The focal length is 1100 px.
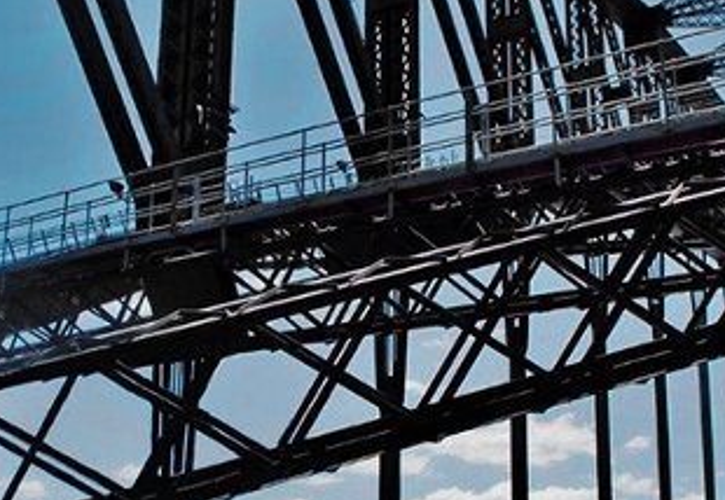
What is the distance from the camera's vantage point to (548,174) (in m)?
15.6

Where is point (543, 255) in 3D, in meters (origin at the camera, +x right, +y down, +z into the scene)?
(2.11, 0.08, 12.92)

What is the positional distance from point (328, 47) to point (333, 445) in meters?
14.7

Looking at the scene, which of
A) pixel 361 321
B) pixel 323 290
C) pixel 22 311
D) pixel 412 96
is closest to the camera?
pixel 323 290

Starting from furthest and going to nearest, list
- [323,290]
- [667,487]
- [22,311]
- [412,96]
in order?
[667,487]
[412,96]
[22,311]
[323,290]

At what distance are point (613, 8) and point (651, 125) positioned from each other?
30.8m

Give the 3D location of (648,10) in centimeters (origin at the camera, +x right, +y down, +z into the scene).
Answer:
(1143, -954, 4505)

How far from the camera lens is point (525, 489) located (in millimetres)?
31120

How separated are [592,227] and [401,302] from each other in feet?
24.1

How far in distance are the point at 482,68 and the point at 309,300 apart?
20.9 meters

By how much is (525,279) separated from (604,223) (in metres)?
3.38

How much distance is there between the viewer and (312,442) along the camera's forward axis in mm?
13665

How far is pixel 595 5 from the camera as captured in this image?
136ft

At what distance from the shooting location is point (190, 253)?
17198 millimetres

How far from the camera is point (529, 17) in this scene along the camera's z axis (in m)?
33.8

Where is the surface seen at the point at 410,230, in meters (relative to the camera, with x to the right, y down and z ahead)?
(0.73, -0.29, 16.88)

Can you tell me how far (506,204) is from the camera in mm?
15965

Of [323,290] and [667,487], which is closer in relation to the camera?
[323,290]

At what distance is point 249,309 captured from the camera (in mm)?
12118

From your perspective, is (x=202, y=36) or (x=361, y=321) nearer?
(x=361, y=321)

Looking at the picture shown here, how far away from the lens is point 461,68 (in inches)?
1246

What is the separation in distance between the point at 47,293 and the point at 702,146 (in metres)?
10.3
